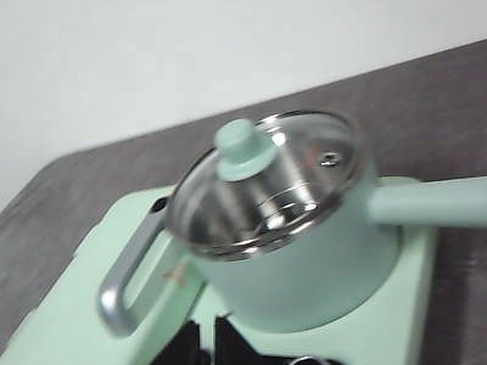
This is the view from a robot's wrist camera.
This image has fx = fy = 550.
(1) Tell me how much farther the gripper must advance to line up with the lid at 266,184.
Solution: About 27.8cm
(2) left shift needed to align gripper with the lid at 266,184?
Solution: No
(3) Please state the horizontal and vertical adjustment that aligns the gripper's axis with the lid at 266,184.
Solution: 4.5cm right / 5.9cm down
